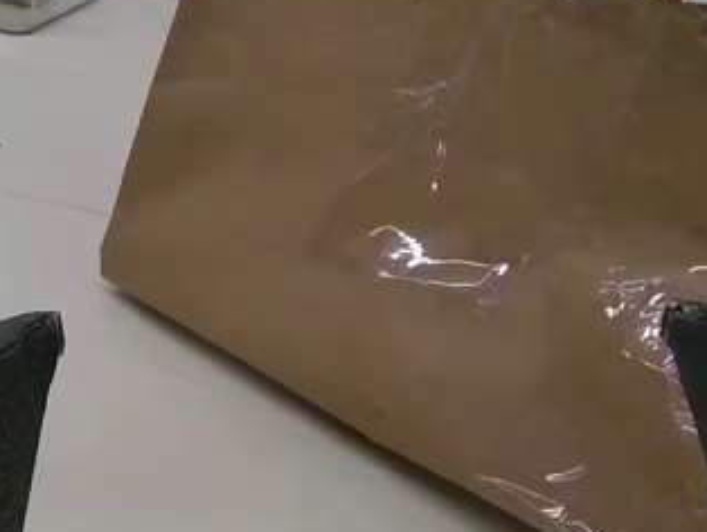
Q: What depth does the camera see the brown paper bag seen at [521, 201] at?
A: About 24.0 cm from the camera.
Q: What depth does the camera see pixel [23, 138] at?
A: About 40.8 cm from the camera.
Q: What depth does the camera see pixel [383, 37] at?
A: About 25.8 cm from the camera.
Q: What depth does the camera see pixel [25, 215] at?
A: About 34.1 cm from the camera.
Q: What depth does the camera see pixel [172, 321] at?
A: About 29.4 cm from the camera.
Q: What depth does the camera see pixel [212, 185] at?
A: About 27.7 cm from the camera.
